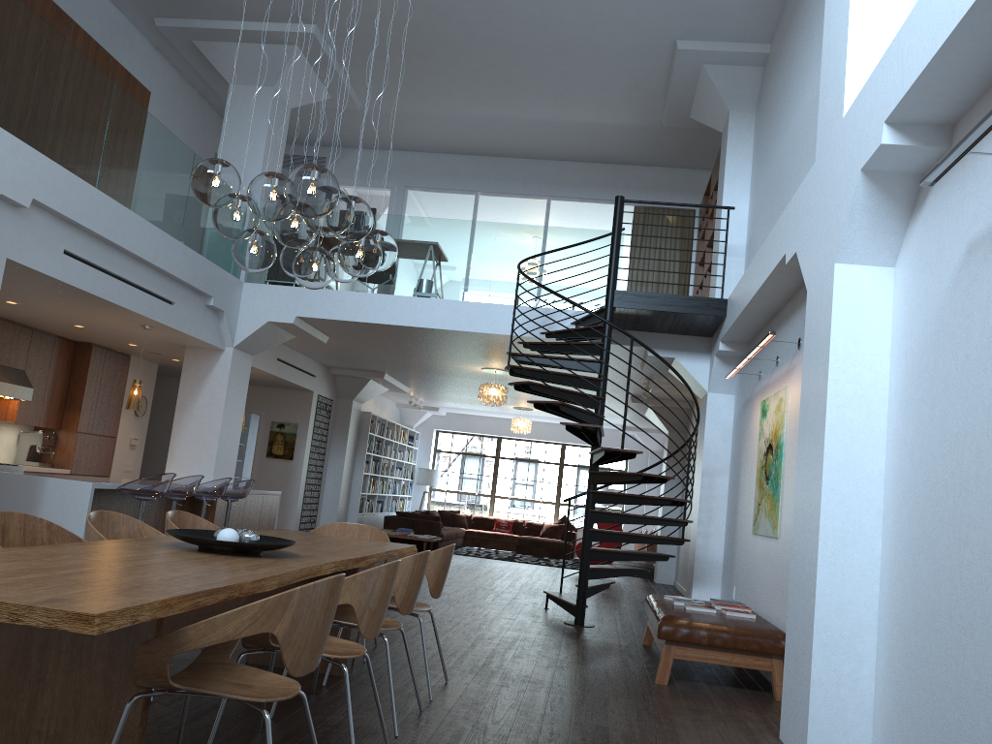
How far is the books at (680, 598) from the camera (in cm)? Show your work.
Edges: (663, 597), (693, 600)
Physical size ≈ 25.2 cm
Size in the image = √((693 - 663)² + (600 - 597)²) = 30 px
Focal length ≈ 860 px
Distance = focal length · physical size / size in the image = 860 · 25.2 / 30 = 722.4 cm
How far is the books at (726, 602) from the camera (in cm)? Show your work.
Edges: (712, 603), (748, 605)
Physical size ≈ 29.7 cm
Size in the image = √((748 - 712)² + (605 - 603)²) = 36 px
Distance = focal length · physical size / size in the image = 860 · 29.7 / 36 = 709.5 cm
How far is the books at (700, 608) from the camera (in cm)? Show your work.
Edges: (684, 607), (716, 610)
Physical size ≈ 24.6 cm
Size in the image = √((716 - 684)² + (610 - 607)²) = 32 px
Distance = focal length · physical size / size in the image = 860 · 24.6 / 32 = 661.1 cm
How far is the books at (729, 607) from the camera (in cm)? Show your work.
Edges: (712, 604), (751, 608)
Physical size ≈ 31.0 cm
Size in the image = √((751 - 712)² + (608 - 604)²) = 39 px
Distance = focal length · physical size / size in the image = 860 · 31.0 / 39 = 683.6 cm
